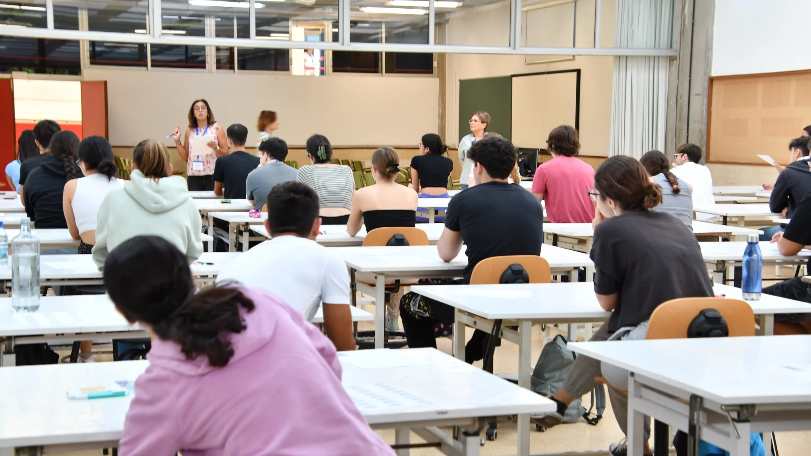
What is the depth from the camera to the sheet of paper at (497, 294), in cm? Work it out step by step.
Edges: (454, 292), (531, 294)
True size across the line of sight ≈ 31.7 cm
Size in pixels = √((531 - 454)² + (294 - 292)²) = 77 px
Focal length ≈ 880 px
Distance = focal length · true size / size in pixels = 880 · 31.7 / 77 = 362.3 cm
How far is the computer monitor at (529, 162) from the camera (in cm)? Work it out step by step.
Edges: (527, 148), (527, 178)
True size across the line of sight ≈ 33.4 cm
Size in pixels = 178 - 148 = 30 px
Distance = focal length · true size / size in pixels = 880 · 33.4 / 30 = 979.7 cm
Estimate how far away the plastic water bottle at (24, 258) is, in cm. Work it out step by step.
Edges: (25, 217), (25, 311)
True size across the line of sight ≈ 34.9 cm
Size in pixels = 311 - 217 = 94 px
Distance = focal length · true size / size in pixels = 880 · 34.9 / 94 = 326.7 cm
